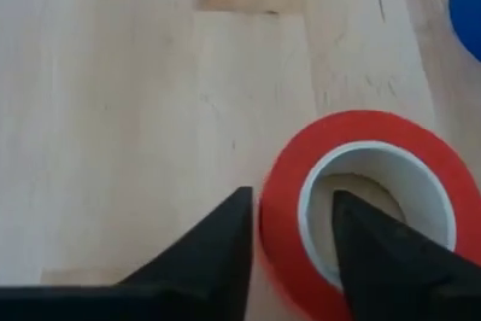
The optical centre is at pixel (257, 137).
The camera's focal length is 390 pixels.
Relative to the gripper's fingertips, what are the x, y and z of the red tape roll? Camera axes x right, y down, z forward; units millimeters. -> [20, -17, -1]
